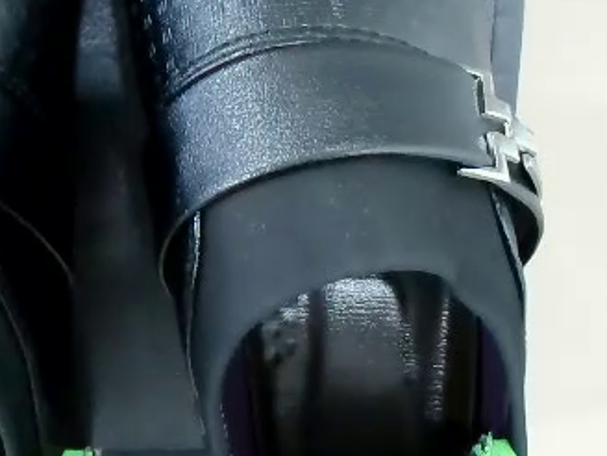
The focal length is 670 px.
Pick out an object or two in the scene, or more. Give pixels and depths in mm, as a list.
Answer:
- small metal buckle [496, 154]: 116 mm

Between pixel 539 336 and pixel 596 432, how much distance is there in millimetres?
65

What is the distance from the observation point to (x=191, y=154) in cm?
11.4

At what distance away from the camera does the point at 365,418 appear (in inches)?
5.46

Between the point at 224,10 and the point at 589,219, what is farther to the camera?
the point at 589,219

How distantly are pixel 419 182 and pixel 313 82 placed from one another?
2.5 cm

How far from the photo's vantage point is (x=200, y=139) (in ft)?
0.374

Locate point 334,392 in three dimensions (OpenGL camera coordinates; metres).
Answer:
(0.007, -0.035, -0.139)

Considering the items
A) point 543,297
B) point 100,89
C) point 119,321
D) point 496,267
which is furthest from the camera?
point 543,297

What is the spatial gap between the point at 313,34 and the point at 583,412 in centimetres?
26.4

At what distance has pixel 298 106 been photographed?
111mm

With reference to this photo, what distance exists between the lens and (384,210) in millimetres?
105

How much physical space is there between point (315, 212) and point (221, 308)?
2.2 centimetres

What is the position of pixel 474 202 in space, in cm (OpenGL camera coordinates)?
(2.9, 0.4, -11.2)

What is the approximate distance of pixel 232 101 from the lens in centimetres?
11.4

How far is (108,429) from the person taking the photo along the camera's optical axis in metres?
0.207

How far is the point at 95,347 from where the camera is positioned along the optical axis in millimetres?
198
